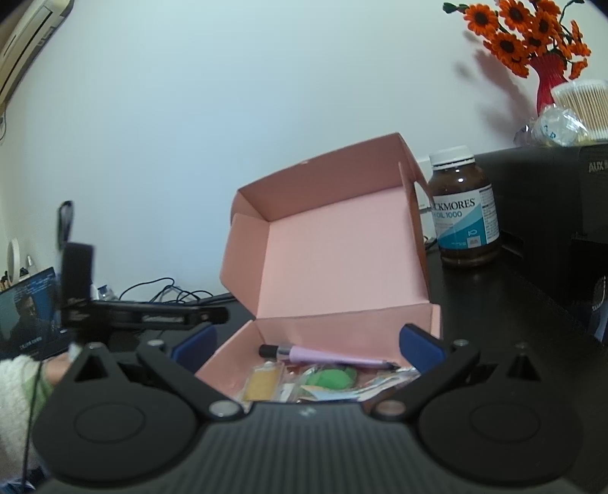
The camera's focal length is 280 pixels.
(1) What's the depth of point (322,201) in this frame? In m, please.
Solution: Approx. 0.275 m.
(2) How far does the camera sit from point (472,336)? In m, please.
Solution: Approx. 0.219 m.
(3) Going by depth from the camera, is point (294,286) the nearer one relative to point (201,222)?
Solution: Yes.
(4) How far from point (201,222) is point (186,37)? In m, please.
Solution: Approx. 0.487 m.
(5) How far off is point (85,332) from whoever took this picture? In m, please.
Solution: Approx. 0.183 m.
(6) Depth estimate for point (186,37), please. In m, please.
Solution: Approx. 0.487 m.
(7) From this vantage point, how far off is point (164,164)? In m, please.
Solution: Approx. 0.593 m.
